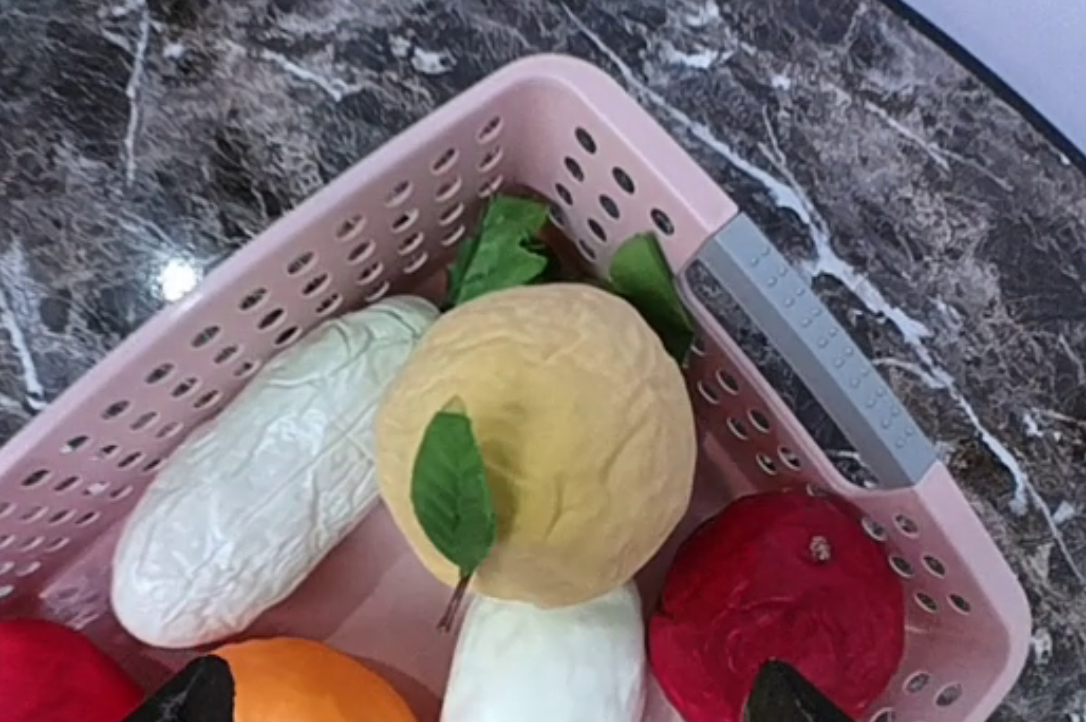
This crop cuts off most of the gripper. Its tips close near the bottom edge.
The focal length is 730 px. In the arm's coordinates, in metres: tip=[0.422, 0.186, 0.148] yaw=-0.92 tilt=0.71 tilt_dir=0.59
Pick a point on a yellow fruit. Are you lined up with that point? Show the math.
Yellow fruit: pixel (550, 431)
Spot straight below the gripper: (474, 623)
Error right in the picture ≈ 0.013 m
Error up in the picture ≈ 0.043 m
Picture right, in the arm's axes = (cos(yaw), sin(yaw)) = (cos(-0.92), sin(-0.92)) = (0.606, -0.796)
Picture up, in the arm's axes = (-sin(yaw), cos(yaw)) = (0.796, 0.606)
Move = error right × picture right + error up × picture up = 0.013 × (0.606, -0.796) + 0.043 × (0.796, 0.606) = (0.042, 0.016) m
Goal = tip + move = (0.422, 0.186) + (0.042, 0.016) = (0.464, 0.202) m
Length of the move = √(0.042² + 0.016²) = 0.045 m
Lined up (within 0.02 m)? 0.045 ≥ 0.02, so no
